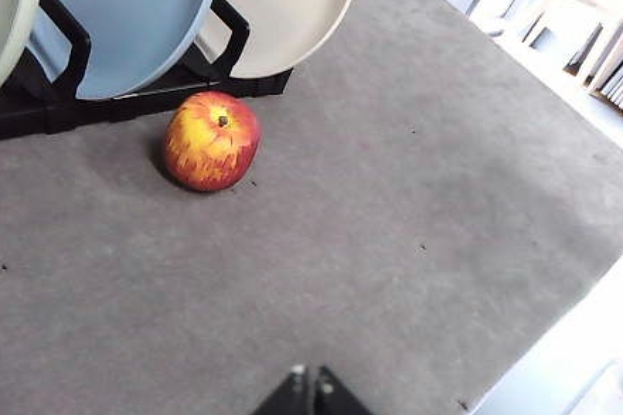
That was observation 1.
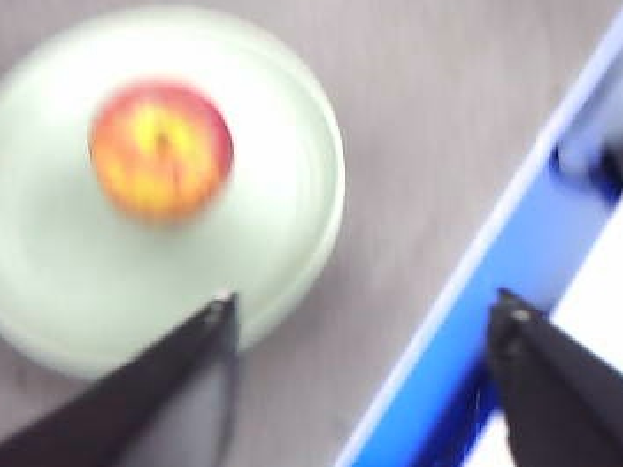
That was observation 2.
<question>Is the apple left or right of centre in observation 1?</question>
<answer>left</answer>
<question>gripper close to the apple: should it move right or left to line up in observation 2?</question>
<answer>left</answer>
